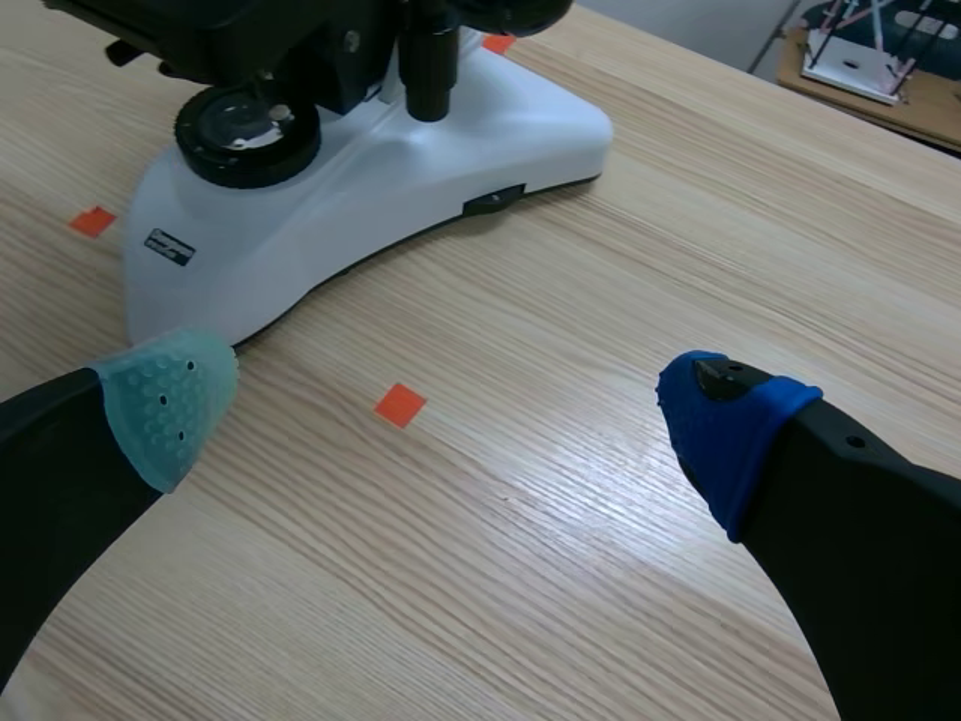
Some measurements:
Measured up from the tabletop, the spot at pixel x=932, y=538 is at 215 millimetres.
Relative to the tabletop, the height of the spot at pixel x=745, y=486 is 188 millimetres.
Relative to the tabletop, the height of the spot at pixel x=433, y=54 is 119 millimetres.
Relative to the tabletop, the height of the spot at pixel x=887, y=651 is 202 millimetres.
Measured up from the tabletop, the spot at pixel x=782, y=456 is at 197 millimetres.
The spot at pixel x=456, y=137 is 55 millimetres above the tabletop.
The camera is 276 millimetres above the tabletop.
